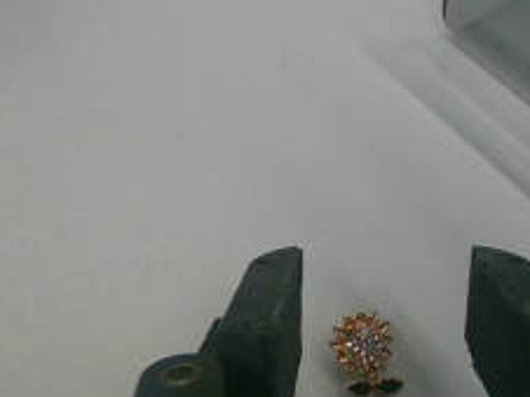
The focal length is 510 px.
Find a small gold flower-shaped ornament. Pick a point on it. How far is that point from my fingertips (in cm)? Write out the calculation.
Where the fingertips would meet: at (381, 287), depth ≈ 11.2 cm
Small gold flower-shaped ornament: at (362, 341), depth ≈ 12.1 cm
Ahead = object depth - fingertip depth = 12.1 - 11.2 = 0.9 cm
Right of the fingertips ≈ -0.4 cm
Down from the fingertips ≈ 1.3 cm
Total distance = √(ahead² + right² + down²) = √(0.9² + (-0.4)² + 1.3²) = 1.6 cm
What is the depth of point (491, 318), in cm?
8.1
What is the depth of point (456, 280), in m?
0.133
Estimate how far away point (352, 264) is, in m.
0.136
